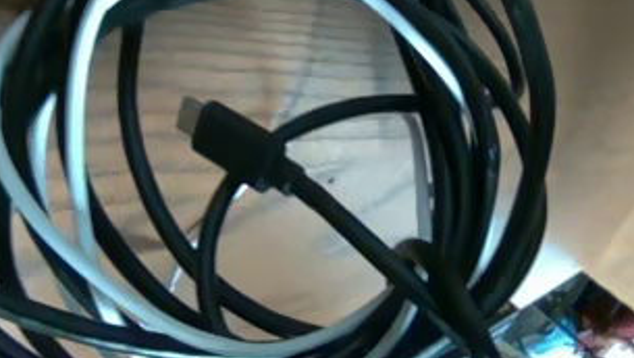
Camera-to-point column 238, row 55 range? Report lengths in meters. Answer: 0.193
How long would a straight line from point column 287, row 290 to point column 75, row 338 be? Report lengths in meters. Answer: 0.188
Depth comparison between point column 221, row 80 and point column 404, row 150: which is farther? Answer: point column 404, row 150
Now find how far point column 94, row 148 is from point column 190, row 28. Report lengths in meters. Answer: 0.040
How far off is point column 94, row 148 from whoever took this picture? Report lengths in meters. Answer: 0.177
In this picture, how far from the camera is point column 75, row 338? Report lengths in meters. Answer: 0.126
